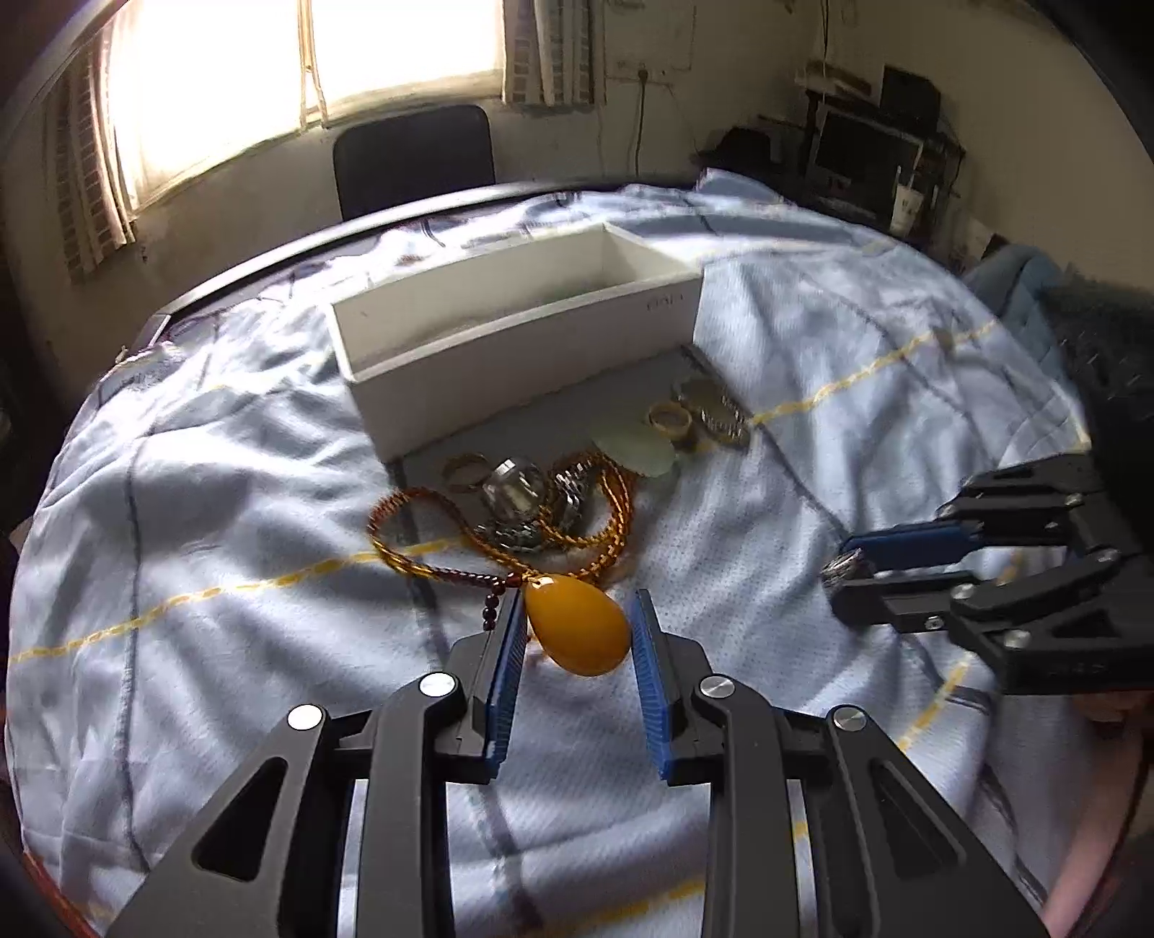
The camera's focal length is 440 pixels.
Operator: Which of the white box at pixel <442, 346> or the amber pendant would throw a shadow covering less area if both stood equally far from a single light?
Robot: the amber pendant
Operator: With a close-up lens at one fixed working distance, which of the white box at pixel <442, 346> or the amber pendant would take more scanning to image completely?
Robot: the white box
